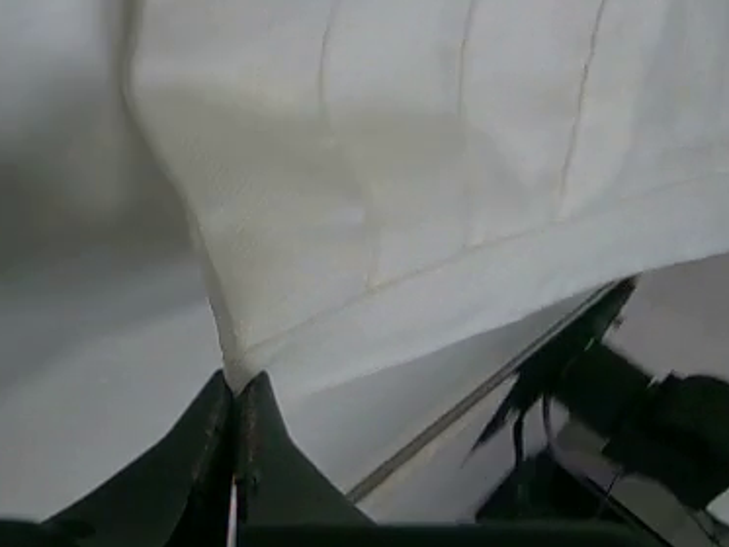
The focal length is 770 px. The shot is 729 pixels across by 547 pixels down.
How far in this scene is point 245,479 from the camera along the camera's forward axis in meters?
0.090

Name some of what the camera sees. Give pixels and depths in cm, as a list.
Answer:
- clothing (483, 55): 21.8 cm

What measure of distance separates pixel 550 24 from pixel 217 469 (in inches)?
7.39

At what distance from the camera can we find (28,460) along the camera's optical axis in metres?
0.176

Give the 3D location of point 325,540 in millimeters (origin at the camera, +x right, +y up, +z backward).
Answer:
(-2, -12, -33)

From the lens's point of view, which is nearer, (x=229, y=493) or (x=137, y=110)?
(x=229, y=493)

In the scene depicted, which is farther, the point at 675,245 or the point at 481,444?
the point at 481,444

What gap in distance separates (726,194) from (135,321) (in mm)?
273

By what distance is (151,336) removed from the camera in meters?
0.185

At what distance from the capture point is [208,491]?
3.37 inches

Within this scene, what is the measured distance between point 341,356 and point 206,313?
0.121ft

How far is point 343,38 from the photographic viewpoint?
171 millimetres

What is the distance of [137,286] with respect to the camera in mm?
169

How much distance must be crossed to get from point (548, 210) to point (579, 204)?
0.066 ft

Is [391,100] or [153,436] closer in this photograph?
[391,100]

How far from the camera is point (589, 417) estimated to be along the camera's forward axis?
60.8 cm

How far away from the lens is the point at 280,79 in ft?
0.532

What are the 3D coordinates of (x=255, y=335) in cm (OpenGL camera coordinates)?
(-2.3, -1.3, -16.0)
